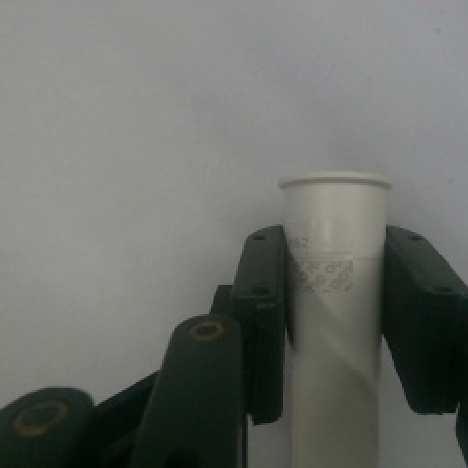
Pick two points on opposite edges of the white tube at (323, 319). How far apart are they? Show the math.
True span ≈ 1.6 cm
Endpoints: (293, 319), (379, 319)
Span in the image = 379 - 293 = 86 px
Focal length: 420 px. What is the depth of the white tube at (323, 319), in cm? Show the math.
Depth = focal length × true span / span in the image = 420 × 1.6 / 86 = 7.8 cm
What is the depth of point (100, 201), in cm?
11.8
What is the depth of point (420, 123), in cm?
13.3
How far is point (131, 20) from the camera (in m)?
0.127
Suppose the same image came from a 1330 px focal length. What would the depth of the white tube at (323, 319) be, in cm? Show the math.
Depth = focal length × true span / span in the image = 1330 × 1.6 / 86 = 24.7 cm
